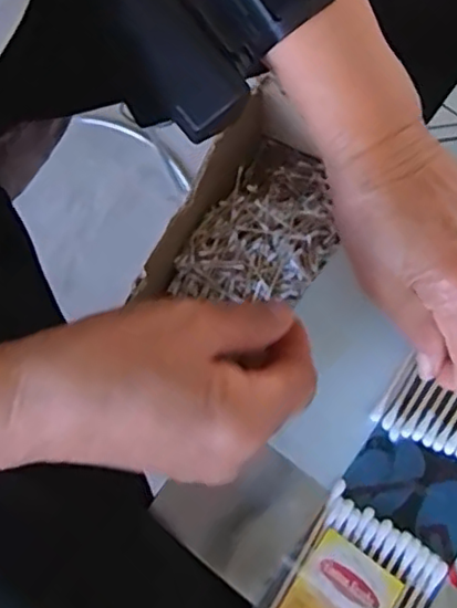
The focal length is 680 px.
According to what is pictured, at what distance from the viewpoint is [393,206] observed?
0.270 m

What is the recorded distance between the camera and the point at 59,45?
0.394 m

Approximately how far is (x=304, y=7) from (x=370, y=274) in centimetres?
11.4

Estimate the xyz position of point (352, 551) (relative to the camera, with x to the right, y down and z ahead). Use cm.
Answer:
(5.5, 10.7, 31.1)

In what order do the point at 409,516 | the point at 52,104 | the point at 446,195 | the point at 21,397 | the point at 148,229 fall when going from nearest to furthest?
the point at 21,397, the point at 446,195, the point at 409,516, the point at 52,104, the point at 148,229

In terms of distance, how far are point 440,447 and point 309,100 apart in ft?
0.562

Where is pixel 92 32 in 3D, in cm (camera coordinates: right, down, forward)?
(-7.9, -15.8, 38.9)

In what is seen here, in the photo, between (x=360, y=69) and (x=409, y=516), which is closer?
(x=360, y=69)

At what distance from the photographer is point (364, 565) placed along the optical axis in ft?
1.013

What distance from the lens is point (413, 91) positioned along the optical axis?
289 mm

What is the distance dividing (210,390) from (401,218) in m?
0.101

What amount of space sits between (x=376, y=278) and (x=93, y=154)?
2.154ft

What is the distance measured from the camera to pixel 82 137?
875mm

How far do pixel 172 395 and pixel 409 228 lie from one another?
4.41 inches

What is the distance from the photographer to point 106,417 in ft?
0.812

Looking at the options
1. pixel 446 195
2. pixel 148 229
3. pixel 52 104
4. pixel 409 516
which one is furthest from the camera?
pixel 148 229

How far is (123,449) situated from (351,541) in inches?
4.74

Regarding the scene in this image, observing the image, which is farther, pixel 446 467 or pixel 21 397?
pixel 446 467

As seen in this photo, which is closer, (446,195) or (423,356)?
(446,195)

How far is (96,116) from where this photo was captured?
0.879 meters

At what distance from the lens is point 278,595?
1.006 ft

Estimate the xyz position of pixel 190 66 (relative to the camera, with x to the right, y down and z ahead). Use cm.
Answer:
(-1.5, -9.6, 27.0)

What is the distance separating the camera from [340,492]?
32.1 cm
